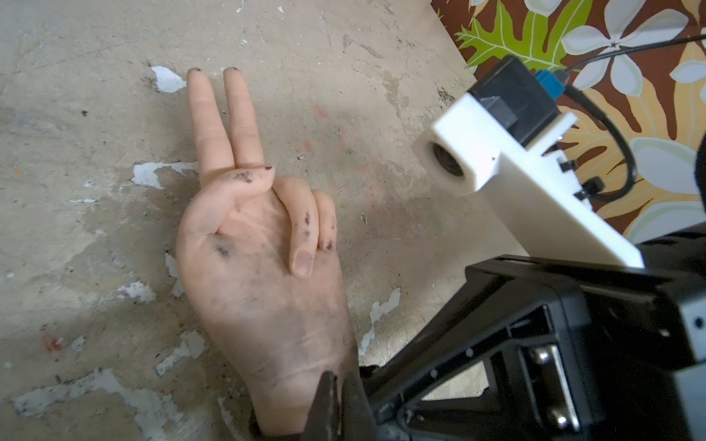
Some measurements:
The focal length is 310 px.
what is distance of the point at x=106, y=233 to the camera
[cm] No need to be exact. About 15 centimetres from the camera.
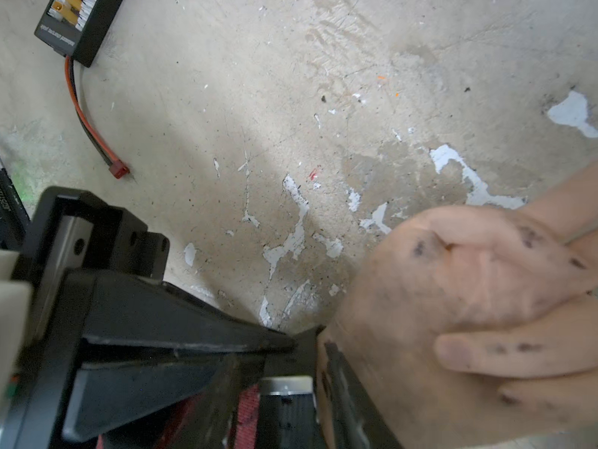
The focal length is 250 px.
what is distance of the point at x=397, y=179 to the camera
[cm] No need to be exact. About 18 centimetres from the camera.
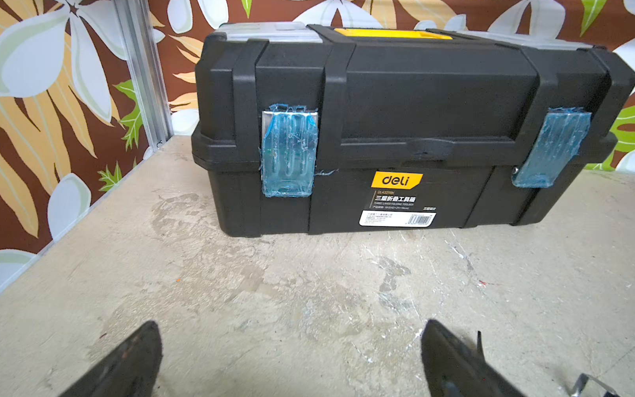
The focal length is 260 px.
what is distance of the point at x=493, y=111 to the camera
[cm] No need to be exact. About 25 centimetres from the camera.
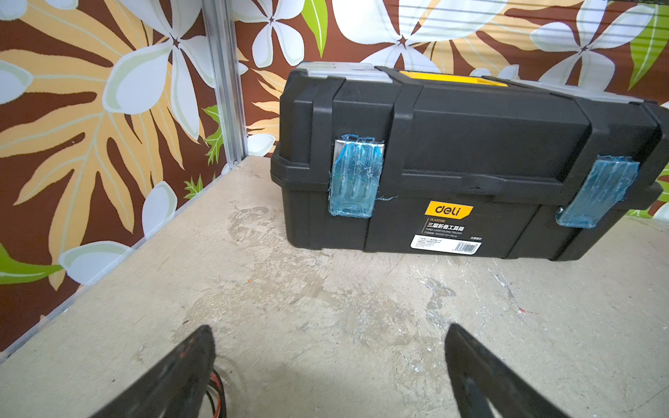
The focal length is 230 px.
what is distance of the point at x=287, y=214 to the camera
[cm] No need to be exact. About 27 centimetres from the camera.
